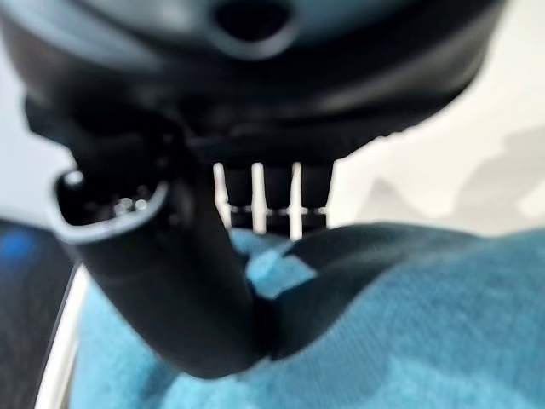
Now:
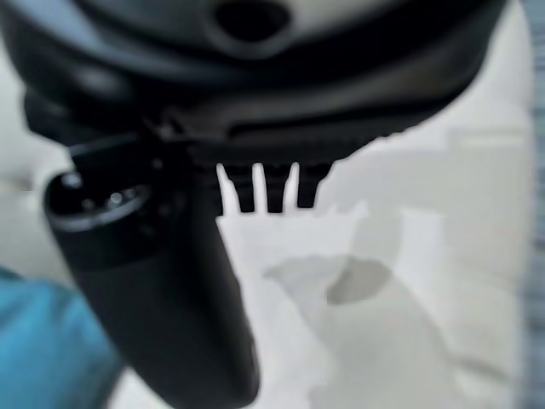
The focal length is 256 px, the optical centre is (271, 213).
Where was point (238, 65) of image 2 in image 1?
on the gripper
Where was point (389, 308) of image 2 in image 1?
[544, 210]
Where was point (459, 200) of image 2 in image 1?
out of view
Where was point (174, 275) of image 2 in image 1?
on the gripper
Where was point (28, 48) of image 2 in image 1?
on the gripper
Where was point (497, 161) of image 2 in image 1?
out of view
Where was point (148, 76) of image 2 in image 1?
on the gripper
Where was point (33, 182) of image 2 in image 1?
hidden
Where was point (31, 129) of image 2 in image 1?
on the gripper
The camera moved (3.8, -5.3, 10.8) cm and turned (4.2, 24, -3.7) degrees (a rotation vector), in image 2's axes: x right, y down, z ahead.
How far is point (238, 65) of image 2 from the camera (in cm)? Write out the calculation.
In image 1: it moves with the camera, so can't triangulate
Depth ≈ 4.6 cm
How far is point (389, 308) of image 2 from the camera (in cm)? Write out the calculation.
In image 1: (544, 210)
Lens distortion: small
Without the rotation = (544, 210) rotated by (-4.2, -24, 3.7) degrees = (379, 238)
Shift in y = 238 - 308 = -70 px
Pixels from centre = 238 - 213 = 25 px
Depth = (focal length × move down - pixels from centre × move ahead) / shift = (256 × (-5.3) - 25 × 10.8) / (-70) = (-1356.8 - 270) / (-70) = -1626.8 / (-70) = 23.2 cm
